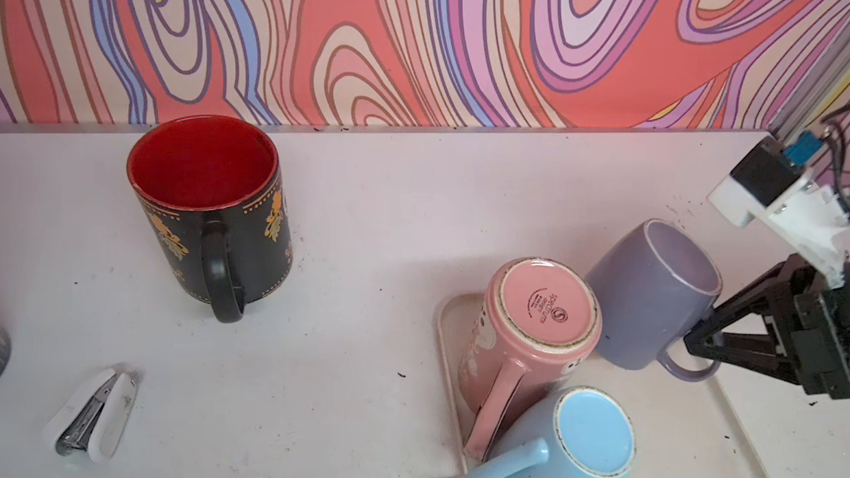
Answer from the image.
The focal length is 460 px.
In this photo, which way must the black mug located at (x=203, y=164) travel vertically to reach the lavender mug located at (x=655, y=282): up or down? Down
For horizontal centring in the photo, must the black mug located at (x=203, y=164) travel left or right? Right
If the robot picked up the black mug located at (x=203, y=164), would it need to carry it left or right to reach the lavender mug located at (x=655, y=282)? Right
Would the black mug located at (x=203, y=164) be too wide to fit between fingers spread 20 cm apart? No
